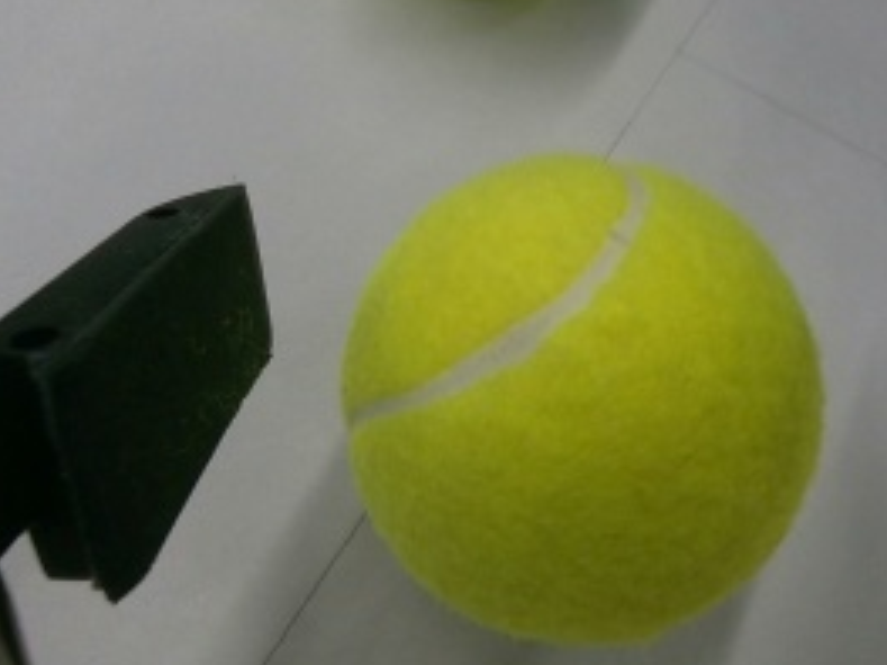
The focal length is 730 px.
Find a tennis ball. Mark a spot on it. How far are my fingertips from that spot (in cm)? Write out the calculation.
Where the fingertips would meet: at (581, 252), depth ≈ 10.8 cm
Tennis ball: at (581, 386), depth ≈ 7.8 cm
Ahead = object depth - fingertip depth = 7.8 - 10.8 = -3.0 cm
Right of the fingertips ≈ -0.1 cm
Down from the fingertips ≈ 1.5 cm
Total distance = √(ahead² + right² + down²) = √((-3.0)² + (-0.1)² + 1.5²) = 3.4 cm
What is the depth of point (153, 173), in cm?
14.9
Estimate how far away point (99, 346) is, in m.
0.063
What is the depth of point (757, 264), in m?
0.089
